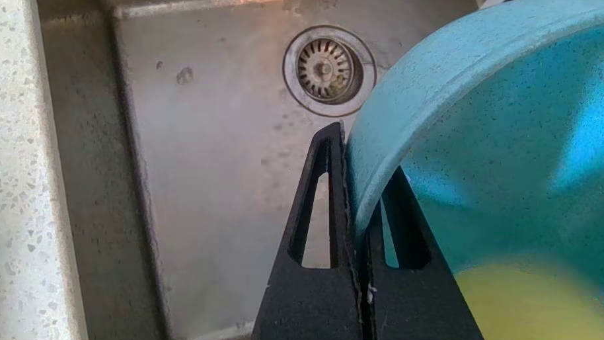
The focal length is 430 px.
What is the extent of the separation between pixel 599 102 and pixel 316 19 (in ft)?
1.25

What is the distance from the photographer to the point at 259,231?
0.46m

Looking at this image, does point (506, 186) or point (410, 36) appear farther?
point (410, 36)

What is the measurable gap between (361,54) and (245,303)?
0.31 meters

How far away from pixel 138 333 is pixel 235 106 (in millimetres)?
245

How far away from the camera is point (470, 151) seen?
16.4 cm

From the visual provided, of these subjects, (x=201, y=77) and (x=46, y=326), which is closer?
(x=46, y=326)

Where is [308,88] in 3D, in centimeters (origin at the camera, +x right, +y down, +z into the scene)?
(0.8, -9.4, 49.3)

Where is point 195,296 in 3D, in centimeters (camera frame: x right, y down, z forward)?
(-10.3, 12.4, 42.5)

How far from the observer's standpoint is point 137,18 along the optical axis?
0.43 m

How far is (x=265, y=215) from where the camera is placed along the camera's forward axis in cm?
46.0

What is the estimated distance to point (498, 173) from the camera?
0.553ft

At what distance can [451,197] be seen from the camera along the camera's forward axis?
6.81 inches

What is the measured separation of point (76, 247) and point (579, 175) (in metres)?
0.25

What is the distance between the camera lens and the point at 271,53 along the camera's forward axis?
480 millimetres

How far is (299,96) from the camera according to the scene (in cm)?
49.0

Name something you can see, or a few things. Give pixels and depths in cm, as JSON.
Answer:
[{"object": "sink", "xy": [210, 178], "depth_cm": 45.4}]
